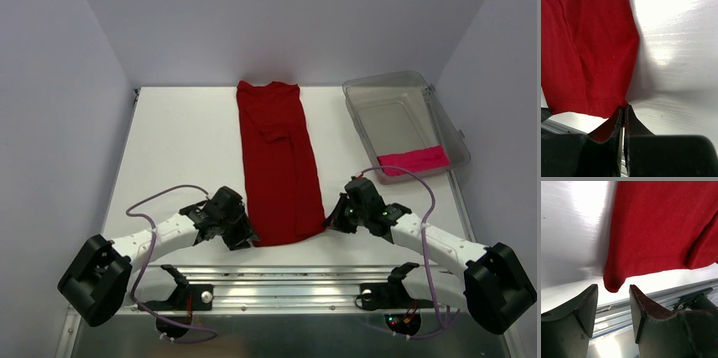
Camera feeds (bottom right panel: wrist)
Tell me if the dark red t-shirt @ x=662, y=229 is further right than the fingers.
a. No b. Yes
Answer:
b.
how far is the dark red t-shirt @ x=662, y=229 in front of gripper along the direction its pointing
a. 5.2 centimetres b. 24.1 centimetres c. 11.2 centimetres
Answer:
a.
